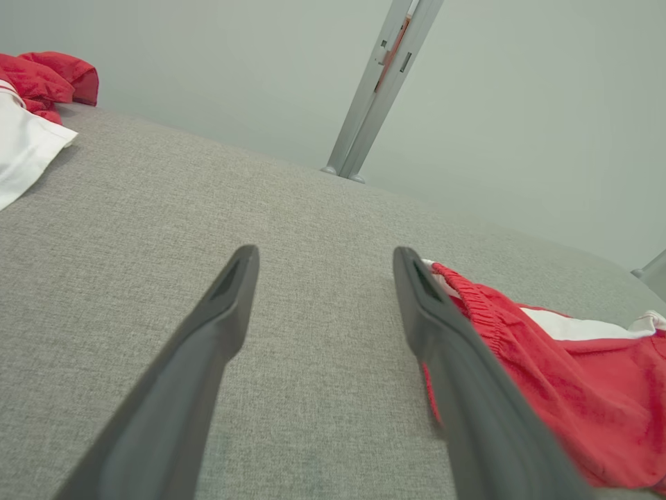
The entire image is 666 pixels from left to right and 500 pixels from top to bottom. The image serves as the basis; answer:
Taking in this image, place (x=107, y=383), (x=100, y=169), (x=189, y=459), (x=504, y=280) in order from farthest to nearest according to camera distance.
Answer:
(x=504, y=280), (x=100, y=169), (x=107, y=383), (x=189, y=459)

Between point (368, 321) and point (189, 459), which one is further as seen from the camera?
point (368, 321)

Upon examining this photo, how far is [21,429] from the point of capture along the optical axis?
0.137 metres

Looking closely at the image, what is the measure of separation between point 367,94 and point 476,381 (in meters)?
0.669

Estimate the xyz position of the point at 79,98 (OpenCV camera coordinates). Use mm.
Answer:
(-294, -175, 366)

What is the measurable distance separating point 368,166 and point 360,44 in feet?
0.795

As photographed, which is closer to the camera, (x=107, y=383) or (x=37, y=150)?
(x=107, y=383)

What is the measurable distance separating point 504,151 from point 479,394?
0.809 metres

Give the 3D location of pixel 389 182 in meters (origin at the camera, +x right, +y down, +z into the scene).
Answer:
(0.130, -0.155, 0.784)

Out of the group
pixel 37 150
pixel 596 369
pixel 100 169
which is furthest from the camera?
pixel 596 369

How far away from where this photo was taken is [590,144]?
0.763 m

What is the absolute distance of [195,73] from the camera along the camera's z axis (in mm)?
594

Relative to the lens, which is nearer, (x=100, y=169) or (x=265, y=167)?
(x=100, y=169)

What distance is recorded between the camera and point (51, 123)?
261mm

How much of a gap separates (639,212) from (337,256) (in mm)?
1017

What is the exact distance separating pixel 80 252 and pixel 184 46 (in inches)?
20.32

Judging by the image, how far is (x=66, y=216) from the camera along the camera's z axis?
0.724ft

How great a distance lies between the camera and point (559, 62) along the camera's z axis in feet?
2.109

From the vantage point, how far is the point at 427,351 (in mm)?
84

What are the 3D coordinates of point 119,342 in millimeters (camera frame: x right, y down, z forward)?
(-114, 50, 177)

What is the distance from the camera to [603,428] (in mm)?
246

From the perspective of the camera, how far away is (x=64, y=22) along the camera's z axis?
518 mm

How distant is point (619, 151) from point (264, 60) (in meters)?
0.807
